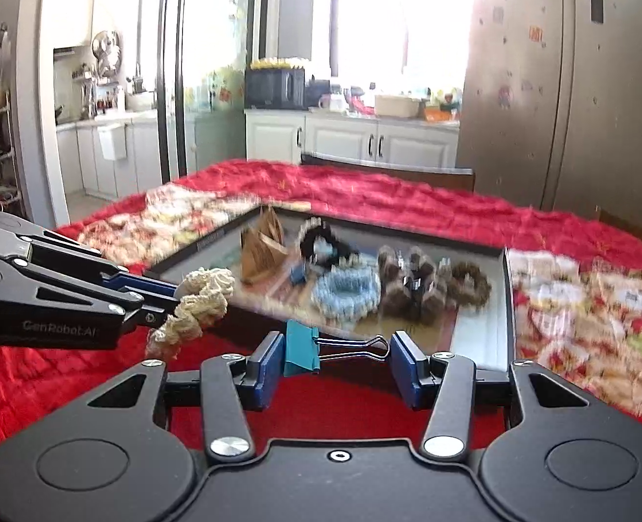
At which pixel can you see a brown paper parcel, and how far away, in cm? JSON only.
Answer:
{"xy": [263, 246], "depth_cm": 37.0}

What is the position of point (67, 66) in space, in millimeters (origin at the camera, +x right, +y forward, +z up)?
(-2845, 2873, 2103)

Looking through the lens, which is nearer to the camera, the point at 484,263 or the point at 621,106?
the point at 484,263

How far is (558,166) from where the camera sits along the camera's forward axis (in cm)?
120.3

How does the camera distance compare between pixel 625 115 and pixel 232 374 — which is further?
pixel 625 115

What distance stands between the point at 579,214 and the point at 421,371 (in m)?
1.540

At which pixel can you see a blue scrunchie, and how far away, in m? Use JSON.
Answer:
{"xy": [348, 290], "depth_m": 0.345}

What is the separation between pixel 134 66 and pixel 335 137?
9.129 feet

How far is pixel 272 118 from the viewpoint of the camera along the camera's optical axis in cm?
213.5

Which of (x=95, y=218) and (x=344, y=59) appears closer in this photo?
(x=95, y=218)

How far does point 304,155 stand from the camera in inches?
37.42

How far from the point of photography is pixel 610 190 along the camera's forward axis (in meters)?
1.116

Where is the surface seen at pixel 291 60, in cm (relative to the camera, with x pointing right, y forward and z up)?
(-19.5, 204.9, 125.3)

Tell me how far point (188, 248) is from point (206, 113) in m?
2.020

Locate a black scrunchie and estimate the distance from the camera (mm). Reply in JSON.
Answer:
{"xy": [324, 246], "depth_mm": 413}

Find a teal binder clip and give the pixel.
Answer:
[302,347]

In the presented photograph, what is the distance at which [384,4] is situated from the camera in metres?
1.952

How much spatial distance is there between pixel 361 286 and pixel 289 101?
6.536 feet

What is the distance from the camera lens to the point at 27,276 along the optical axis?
0.124 meters

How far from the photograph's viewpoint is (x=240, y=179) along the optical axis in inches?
28.56

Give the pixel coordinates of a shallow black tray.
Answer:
(507, 316)

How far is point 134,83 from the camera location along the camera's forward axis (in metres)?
3.187
